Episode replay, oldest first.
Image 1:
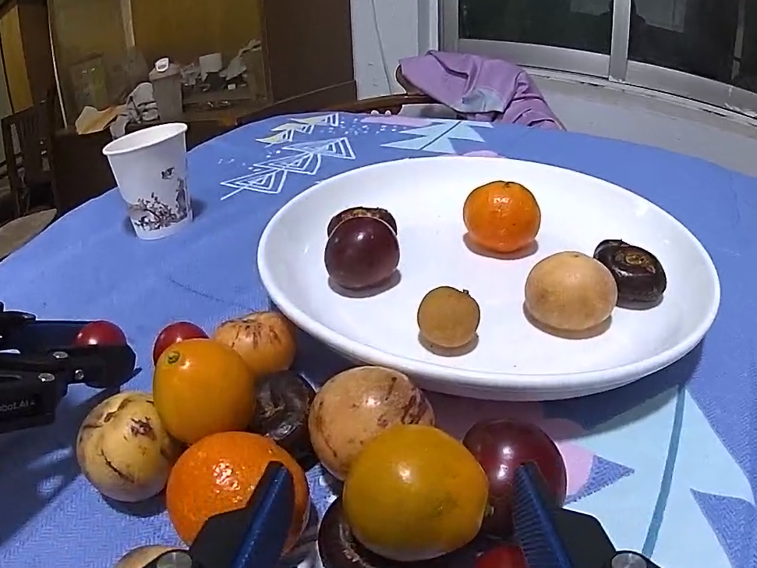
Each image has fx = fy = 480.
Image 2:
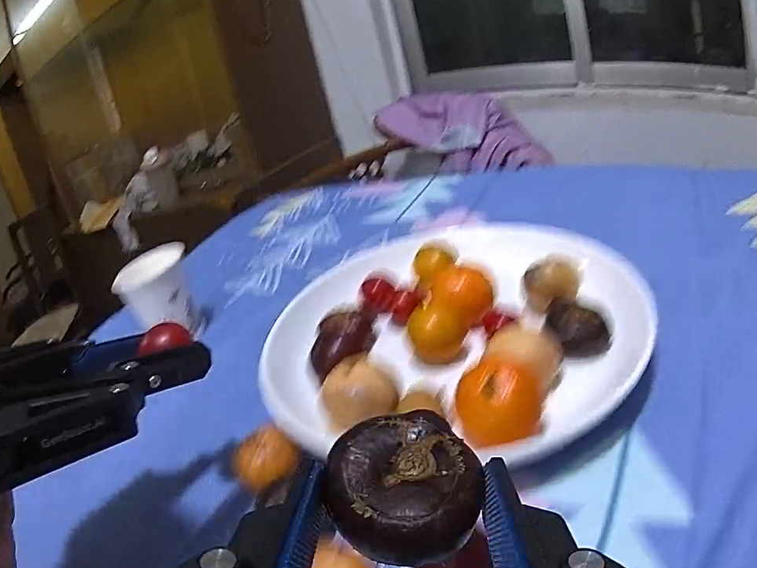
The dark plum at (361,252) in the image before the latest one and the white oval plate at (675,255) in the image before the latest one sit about 187 mm from each other.
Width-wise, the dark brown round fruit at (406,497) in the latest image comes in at 39 mm.
